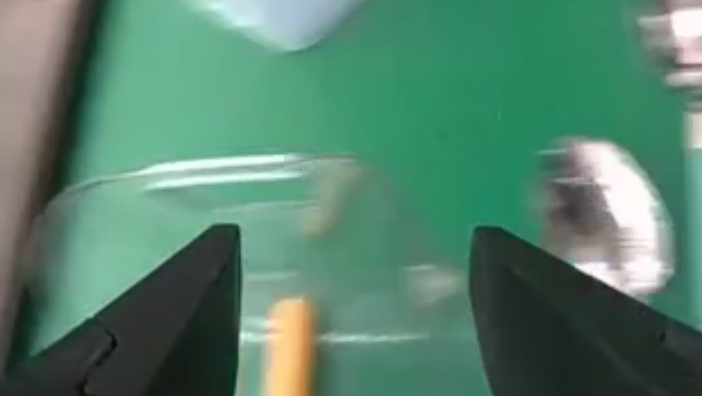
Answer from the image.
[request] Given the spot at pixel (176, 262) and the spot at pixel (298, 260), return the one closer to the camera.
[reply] the spot at pixel (176, 262)
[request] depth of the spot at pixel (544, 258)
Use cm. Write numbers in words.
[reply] ten centimetres
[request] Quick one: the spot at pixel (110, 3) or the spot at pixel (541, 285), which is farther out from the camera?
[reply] the spot at pixel (110, 3)
